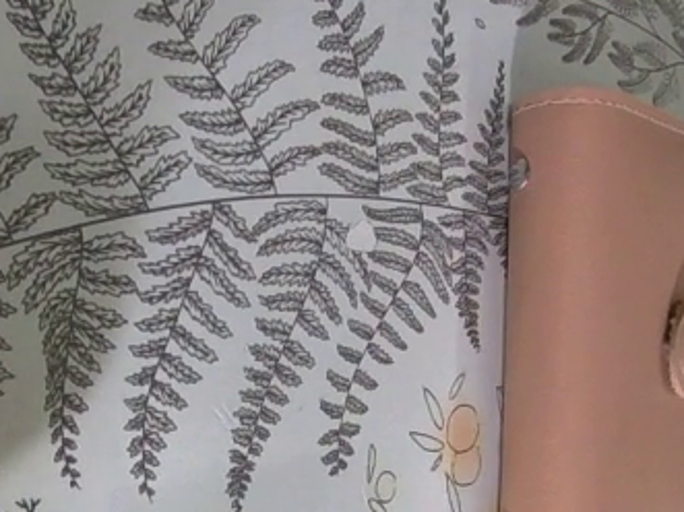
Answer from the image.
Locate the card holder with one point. (608, 356)
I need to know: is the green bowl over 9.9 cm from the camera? I don't see a green bowl.
